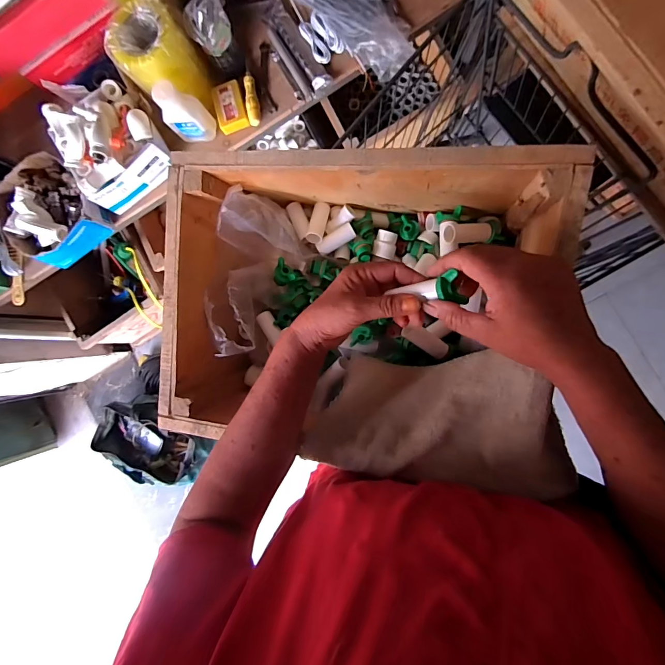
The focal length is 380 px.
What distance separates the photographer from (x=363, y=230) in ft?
1.740

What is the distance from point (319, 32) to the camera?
829 millimetres

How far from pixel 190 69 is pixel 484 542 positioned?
95.1cm

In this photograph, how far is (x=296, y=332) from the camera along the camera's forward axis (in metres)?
0.369

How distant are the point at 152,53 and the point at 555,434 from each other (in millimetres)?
902

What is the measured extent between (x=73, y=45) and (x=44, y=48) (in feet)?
0.204

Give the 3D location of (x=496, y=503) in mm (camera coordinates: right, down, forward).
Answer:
(130, 136, 302)

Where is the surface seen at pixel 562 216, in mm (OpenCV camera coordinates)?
(194, -98, 320)

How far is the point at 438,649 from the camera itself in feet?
0.662

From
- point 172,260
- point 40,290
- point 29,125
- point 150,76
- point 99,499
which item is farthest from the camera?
point 99,499

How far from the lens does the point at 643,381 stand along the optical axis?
1.259 metres

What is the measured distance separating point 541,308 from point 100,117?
0.909 meters

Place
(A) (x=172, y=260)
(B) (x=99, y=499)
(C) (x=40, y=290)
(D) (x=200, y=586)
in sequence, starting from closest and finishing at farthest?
(D) (x=200, y=586)
(A) (x=172, y=260)
(C) (x=40, y=290)
(B) (x=99, y=499)

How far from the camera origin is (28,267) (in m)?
0.949

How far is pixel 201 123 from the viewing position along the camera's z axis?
82.4 cm

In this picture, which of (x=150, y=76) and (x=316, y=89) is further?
(x=316, y=89)

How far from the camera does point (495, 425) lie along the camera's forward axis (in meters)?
0.351

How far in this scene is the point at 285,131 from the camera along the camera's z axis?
3.825ft

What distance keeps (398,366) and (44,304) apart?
128.0cm

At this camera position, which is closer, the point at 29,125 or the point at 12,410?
the point at 29,125

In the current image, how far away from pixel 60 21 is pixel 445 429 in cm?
115.8

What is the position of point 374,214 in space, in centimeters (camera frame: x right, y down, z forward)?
(6.0, -17.1, 54.9)

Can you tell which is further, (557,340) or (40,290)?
(40,290)
